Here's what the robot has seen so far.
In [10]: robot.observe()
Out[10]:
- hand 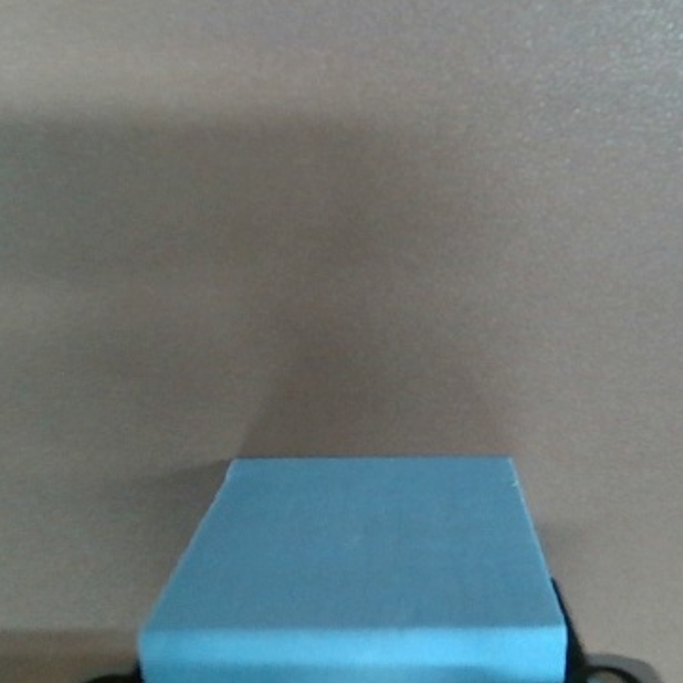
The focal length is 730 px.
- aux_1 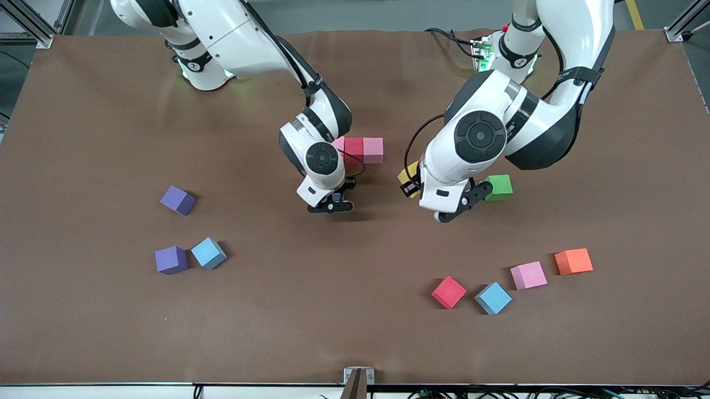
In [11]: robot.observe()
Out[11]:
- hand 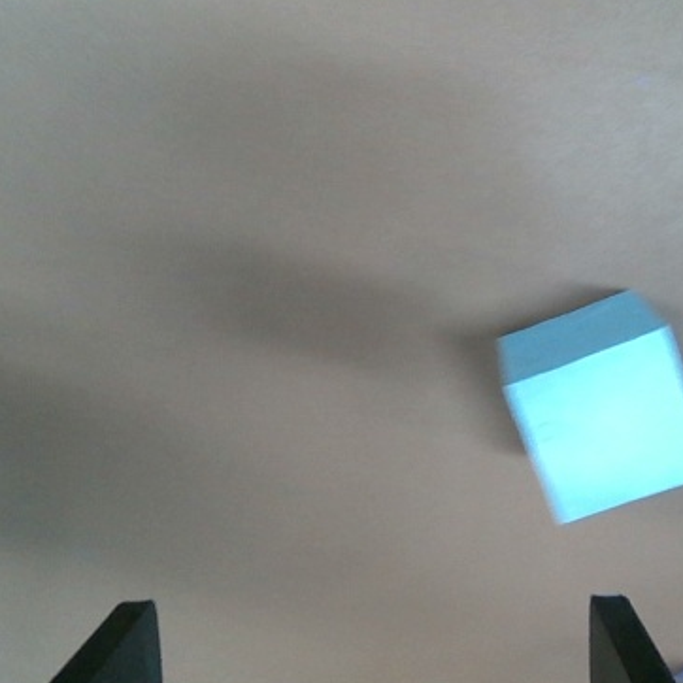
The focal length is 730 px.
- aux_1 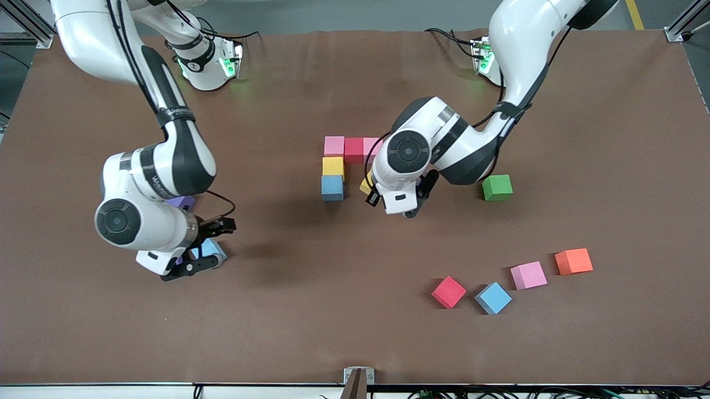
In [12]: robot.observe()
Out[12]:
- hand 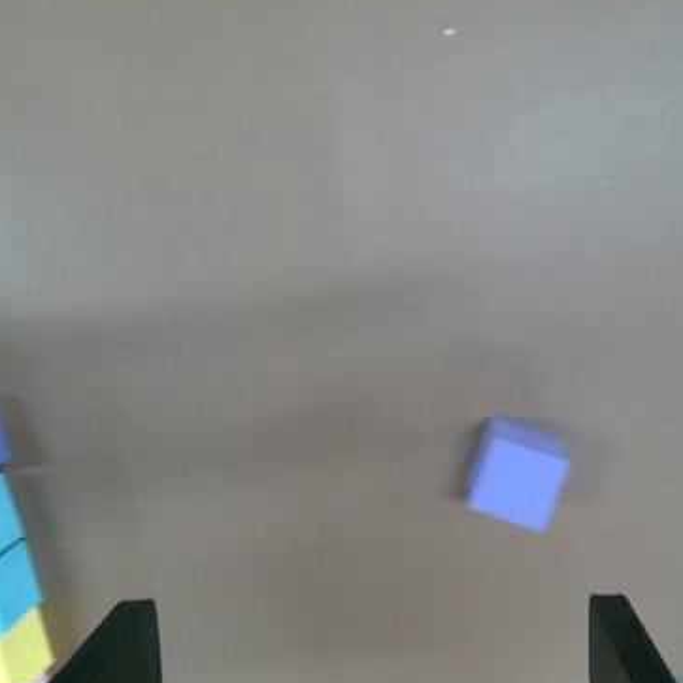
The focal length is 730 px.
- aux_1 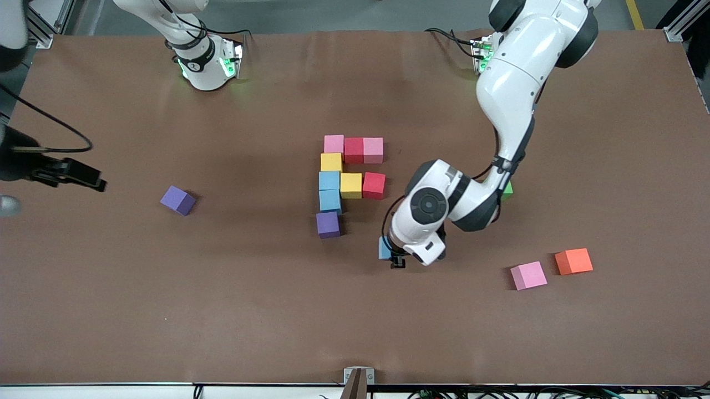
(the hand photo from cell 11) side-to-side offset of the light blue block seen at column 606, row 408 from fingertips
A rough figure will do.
right 78 millimetres
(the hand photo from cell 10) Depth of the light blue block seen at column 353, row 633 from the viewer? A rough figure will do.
103 millimetres
